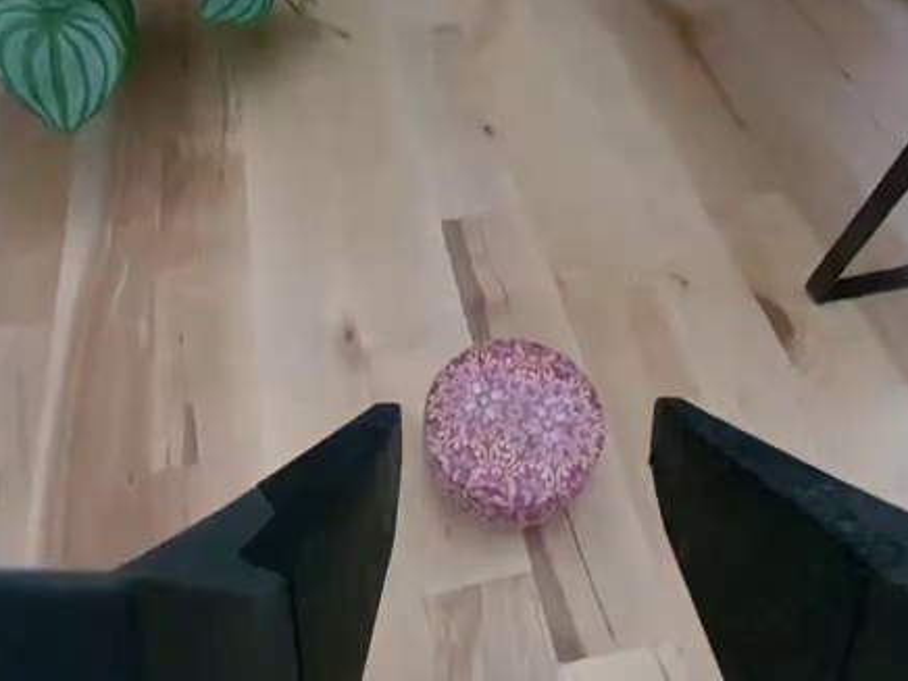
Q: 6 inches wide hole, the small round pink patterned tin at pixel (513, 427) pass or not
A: yes
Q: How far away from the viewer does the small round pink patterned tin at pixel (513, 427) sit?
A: 8.9 inches
